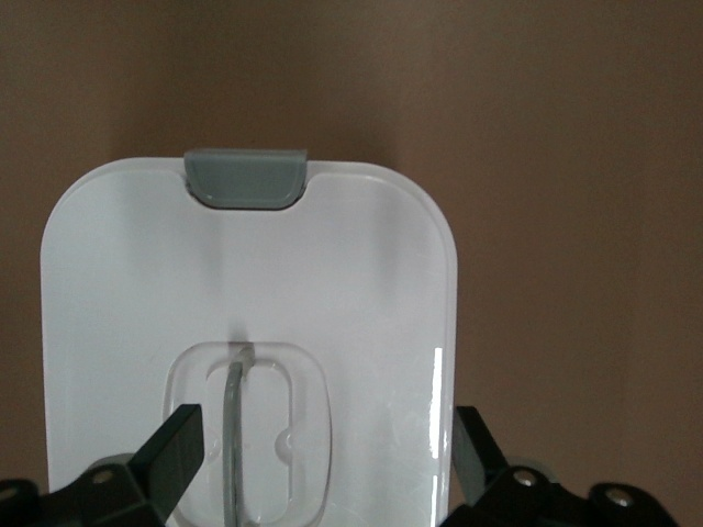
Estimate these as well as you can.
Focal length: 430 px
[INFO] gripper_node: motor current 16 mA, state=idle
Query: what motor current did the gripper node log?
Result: 16 mA
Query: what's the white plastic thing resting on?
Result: a plain brown surface
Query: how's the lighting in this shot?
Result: fairly dim, with some glare on the shiny plastic
Query: For alignment with the recessed handle at pixel (237, 438), how should the TCP move sideways and vertically in the tool frame, in centimetres?
Result: 5.7 centimeters to the left and 4.2 centimeters down should do it.
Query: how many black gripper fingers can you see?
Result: Two black gripper fingers are visible.
